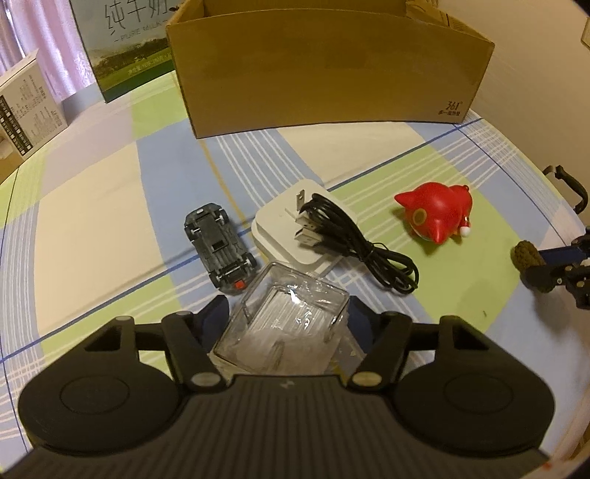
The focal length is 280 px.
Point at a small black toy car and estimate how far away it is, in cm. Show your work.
Pixel: (220, 247)
Edge pixels: (201, 262), (240, 237)
Size in the image = √((240 − 201)² + (262 − 237)²) = 46 px
Real size ≈ 3.1 cm
Depth = focal length × real size / size in the image = 280 × 3.1 / 46 = 18.9 cm
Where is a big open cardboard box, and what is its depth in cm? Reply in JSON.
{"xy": [325, 70], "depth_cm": 21.4}
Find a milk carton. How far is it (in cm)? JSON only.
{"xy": [125, 41], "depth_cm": 26.1}
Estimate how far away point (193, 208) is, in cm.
21.7
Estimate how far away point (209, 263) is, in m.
0.18
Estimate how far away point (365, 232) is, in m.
0.21
